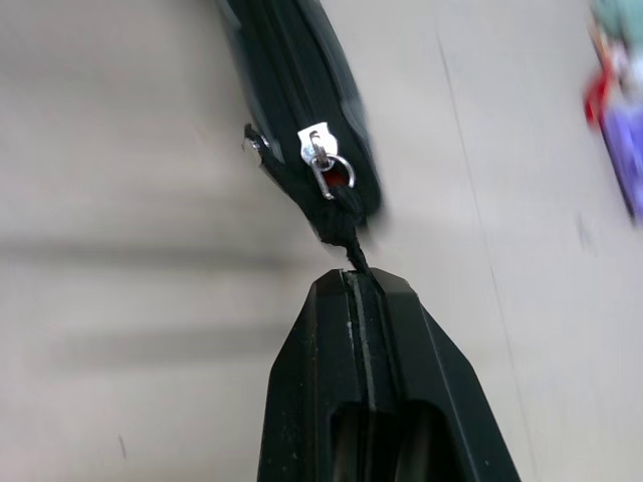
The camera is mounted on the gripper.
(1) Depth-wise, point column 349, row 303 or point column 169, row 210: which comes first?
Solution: point column 349, row 303
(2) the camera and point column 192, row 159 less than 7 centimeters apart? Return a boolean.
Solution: false
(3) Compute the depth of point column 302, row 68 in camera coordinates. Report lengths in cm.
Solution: 12.1
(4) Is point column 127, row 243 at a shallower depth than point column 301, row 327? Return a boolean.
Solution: false
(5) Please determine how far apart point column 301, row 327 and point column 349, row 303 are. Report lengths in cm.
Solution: 1.0
